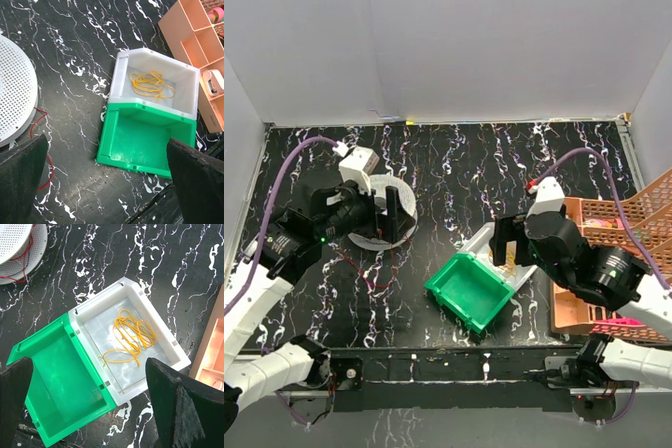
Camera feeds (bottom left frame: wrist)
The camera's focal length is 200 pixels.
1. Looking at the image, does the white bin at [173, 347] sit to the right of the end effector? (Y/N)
Y
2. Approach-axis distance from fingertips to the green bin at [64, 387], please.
Close to 91mm.
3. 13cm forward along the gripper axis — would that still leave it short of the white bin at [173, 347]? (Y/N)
N
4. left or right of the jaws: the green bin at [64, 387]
Left, as far as I can tell.
